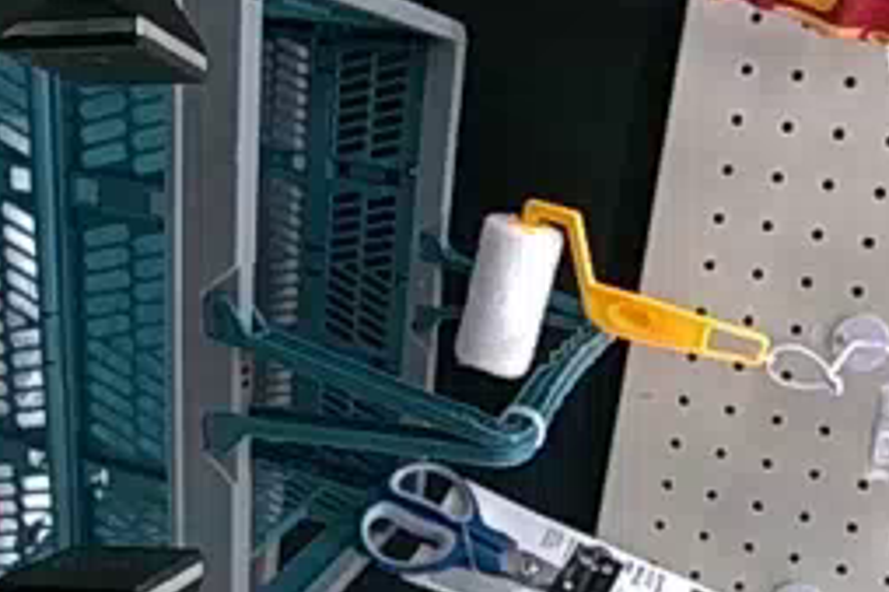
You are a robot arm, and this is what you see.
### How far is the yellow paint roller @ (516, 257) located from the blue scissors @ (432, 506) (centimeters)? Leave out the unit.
16.0

